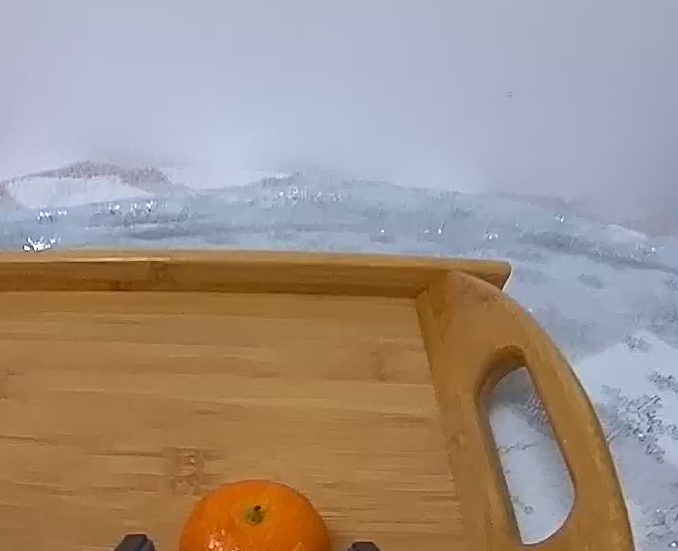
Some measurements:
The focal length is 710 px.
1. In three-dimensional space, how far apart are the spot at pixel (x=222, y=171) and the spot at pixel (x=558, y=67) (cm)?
My estimate is 30.3 cm.
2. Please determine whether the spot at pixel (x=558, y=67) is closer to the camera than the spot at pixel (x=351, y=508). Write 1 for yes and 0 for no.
0
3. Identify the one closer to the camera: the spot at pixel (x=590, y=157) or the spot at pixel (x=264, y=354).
The spot at pixel (x=264, y=354) is closer to the camera.
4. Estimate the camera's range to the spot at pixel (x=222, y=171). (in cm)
It's roughly 61.8 cm from the lens.
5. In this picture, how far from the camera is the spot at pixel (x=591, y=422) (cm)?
That's 19.3 cm.
